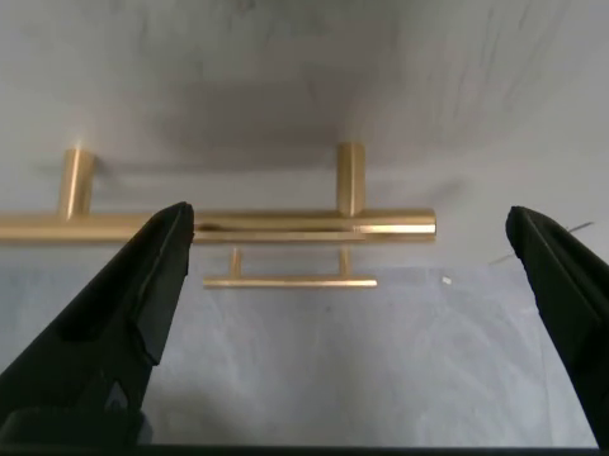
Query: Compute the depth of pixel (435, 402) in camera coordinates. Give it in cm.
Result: 48.9 centimeters.
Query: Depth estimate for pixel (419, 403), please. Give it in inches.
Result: 19.3 inches.
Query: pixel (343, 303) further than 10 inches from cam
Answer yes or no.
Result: Yes.
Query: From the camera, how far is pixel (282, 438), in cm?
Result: 48.9 centimeters.
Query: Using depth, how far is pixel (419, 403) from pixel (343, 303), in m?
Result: 0.149 meters.
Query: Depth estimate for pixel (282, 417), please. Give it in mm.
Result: 499 millimeters.
